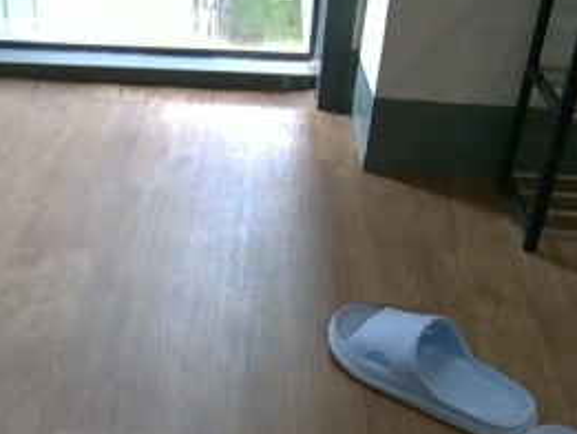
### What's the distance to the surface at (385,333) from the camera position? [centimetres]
The camera is 89.3 centimetres from the surface at (385,333).

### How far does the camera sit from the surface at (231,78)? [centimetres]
It's about 161.4 centimetres away.

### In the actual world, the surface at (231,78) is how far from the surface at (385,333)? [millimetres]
832 millimetres

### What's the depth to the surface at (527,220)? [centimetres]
Maybe 115.9 centimetres.

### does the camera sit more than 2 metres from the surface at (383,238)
no

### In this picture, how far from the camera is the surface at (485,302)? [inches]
40.5 inches from the camera.

